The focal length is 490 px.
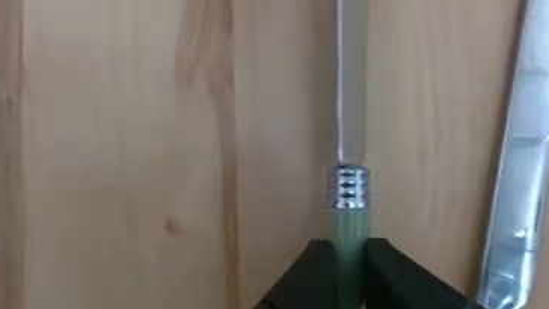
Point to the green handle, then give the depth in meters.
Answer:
(344, 225), 0.110 meters

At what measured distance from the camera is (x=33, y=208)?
0.370 feet

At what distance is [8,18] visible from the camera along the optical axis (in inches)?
4.49

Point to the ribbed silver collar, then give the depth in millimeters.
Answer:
(350, 184), 113 millimeters

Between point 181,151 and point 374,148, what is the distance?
0.155 ft

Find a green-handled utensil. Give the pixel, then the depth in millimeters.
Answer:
(341, 82), 121 millimeters

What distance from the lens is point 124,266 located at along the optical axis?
114mm

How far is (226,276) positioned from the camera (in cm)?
11.7

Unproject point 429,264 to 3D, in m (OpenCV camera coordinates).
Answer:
(0.040, 0.028, 0.122)

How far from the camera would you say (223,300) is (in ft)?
0.38

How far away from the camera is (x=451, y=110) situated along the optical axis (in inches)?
4.92

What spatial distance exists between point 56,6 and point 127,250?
0.191 ft

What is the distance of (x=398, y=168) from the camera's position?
12.3cm

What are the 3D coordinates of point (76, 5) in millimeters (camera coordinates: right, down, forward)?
(-45, -34, 116)

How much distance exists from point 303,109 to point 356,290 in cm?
4.5

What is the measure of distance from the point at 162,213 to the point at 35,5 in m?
0.06

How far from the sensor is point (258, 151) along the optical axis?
119 mm
